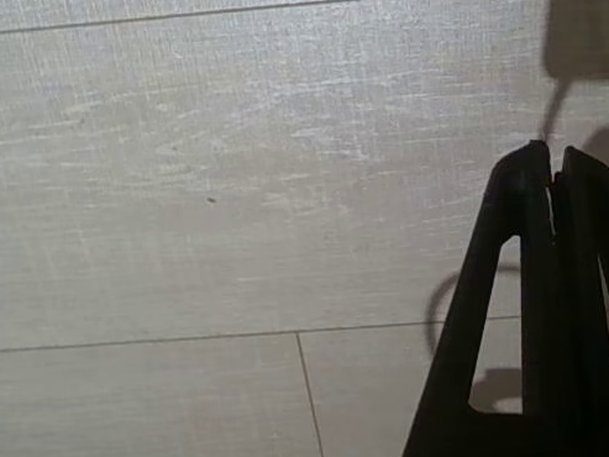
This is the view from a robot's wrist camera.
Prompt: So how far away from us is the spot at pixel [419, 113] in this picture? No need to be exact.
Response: Approx. 43 centimeters

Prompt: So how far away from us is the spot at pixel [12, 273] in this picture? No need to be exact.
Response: Approx. 54 centimeters

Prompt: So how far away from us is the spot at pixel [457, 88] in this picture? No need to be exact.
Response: Approx. 42 centimeters

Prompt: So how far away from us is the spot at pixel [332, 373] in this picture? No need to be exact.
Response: Approx. 52 centimeters

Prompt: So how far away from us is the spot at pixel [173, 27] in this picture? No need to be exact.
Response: Approx. 45 centimeters

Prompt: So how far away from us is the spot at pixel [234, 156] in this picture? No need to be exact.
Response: Approx. 47 centimeters

